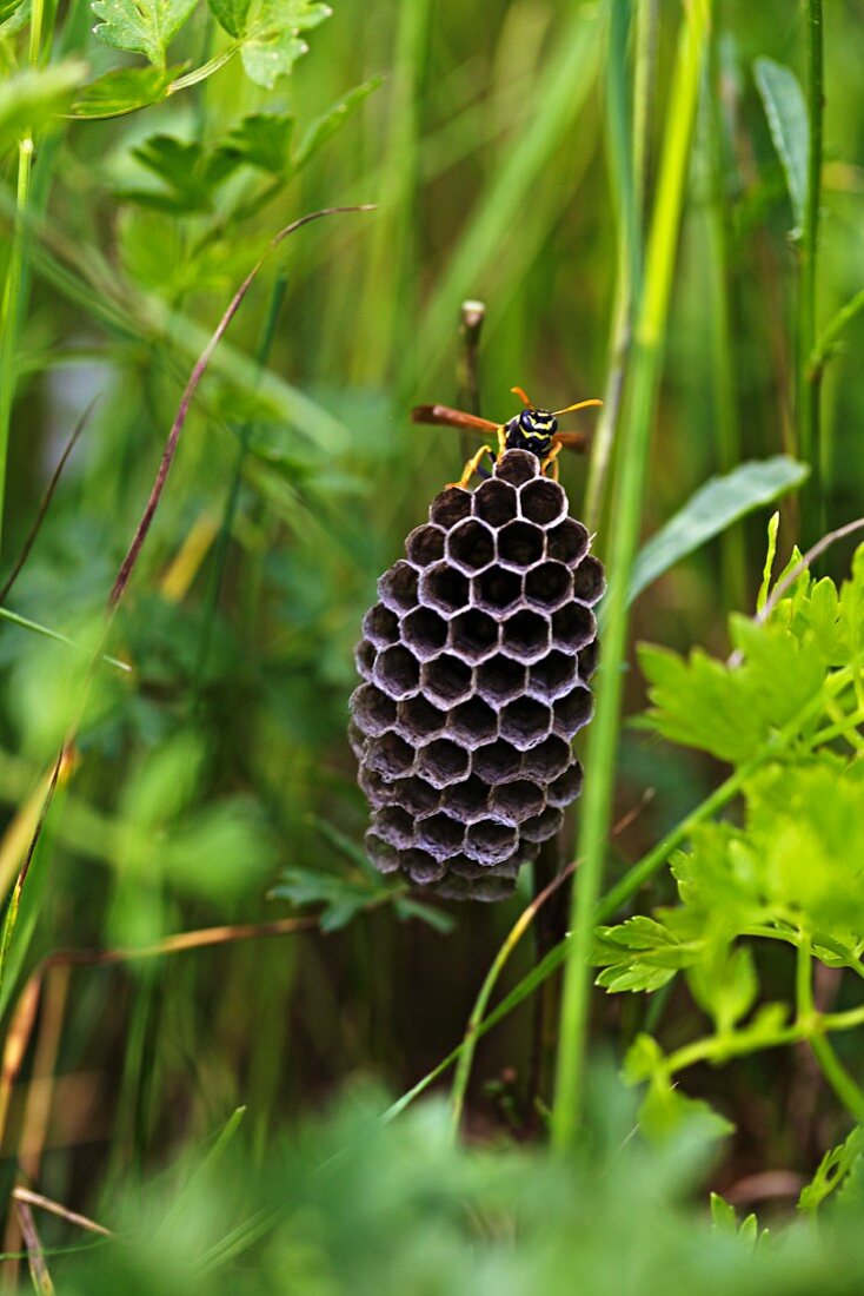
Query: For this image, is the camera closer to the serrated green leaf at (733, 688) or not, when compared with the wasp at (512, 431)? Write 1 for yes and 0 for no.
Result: 1
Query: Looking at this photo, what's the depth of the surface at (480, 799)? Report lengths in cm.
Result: It's about 23.8cm away.
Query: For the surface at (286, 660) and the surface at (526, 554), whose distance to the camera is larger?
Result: The surface at (286, 660), I'd say.
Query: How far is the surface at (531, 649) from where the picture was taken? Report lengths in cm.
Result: The surface at (531, 649) sits about 23.2cm away.
